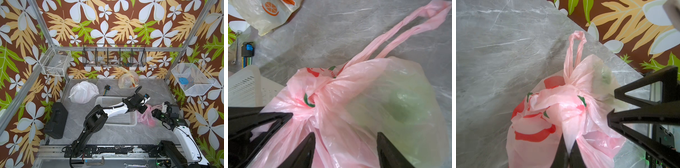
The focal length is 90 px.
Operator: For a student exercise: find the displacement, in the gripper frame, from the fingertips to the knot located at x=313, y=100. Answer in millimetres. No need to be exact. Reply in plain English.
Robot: For the jaws to reach the knot located at x=313, y=100, they need to travel 37 mm left, 24 mm up and 26 mm forward.
